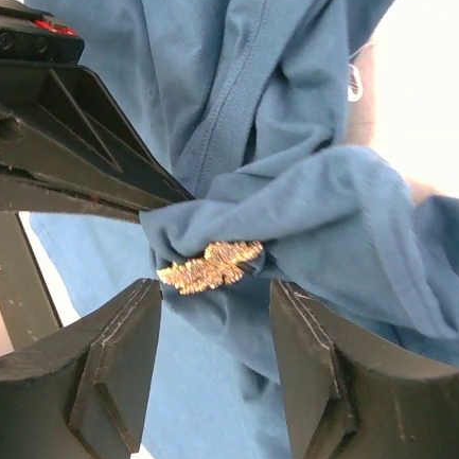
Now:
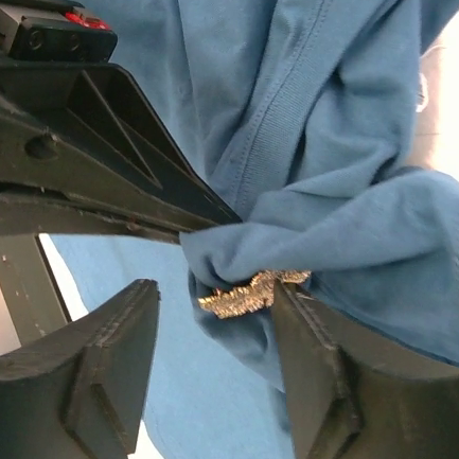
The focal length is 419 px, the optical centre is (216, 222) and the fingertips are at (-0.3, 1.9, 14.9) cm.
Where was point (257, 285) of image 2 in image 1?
[211, 258]
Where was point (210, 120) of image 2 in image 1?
[174, 117]
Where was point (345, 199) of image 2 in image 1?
[280, 173]
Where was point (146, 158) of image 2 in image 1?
[109, 146]
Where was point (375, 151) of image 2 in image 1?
[312, 133]
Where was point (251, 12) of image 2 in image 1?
[205, 18]
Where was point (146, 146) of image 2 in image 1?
[110, 137]
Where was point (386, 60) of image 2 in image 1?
[319, 55]
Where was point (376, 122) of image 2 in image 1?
[316, 110]
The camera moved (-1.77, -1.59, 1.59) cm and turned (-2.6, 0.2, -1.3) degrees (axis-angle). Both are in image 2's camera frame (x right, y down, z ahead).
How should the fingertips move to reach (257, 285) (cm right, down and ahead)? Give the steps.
Same point in image 1: (211, 258)
Lens distortion: small
Corrected for the turn = (211, 258) rotated by (2.6, -0.2, 1.3) degrees = (209, 239)
Disparity in x = 209 − 257 = -48 px
Pixels from centre = 209 − 216 = -7 px
Depth = (focal length × move right − pixels from centre × move ahead) / disparity = (419 × (-1.77) − (-7) × 1.59) / (-48) = (-741.63 − (-11.13)) / (-48) = -730.5 / (-48) = 15.2 cm
Right of the camera = (x − centre x) × depth / focal length = (257 − 216) × 15.2 / 419 = 1.5 cm
Down from the camera = (y − centre y) × depth / focal length = (285 − 222) × 15.2 / 419 = 2.3 cm
From the fingertips = (right, down, depth) − fingertips = (1.5, 2.3, 15.2) − (-0.3, 1.9, 14.9) = (1.8, 0.4, 0.3) cm
Between the fingers? yes
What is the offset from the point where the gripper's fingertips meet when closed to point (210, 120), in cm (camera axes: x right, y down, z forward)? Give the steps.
Same point in image 1: (174, 117)
Lens distortion: small
Corrected for the turn = (174, 117) rotated by (2.6, -0.2, 1.3) degrees = (175, 96)
Disparity in x = 175 − 210 = -35 px
Pixels from centre = 175 − 216 = -41 px
Depth = (focal length × move right − pixels from centre × move ahead) / disparity = (419 × (-1.77) − (-41) × 1.59) / (-35) = (-741.63 − (-65.19)) / (-35) = -676.44 / (-35) = 19.3 cm
Right of the camera = (x − centre x) × depth / focal length = (210 − 216) × 19.3 / 419 = -0.3 cm
Down from the camera = (y − centre y) × depth / focal length = (120 − 222) × 19.3 / 419 = -4.7 cm
From the fingertips = (right, down, depth) − fingertips = (-0.3, -4.7, 19.3) − (-0.3, 1.9, 14.9) = (0.0, -6.6, 4.4) cm
Between the fingers? no
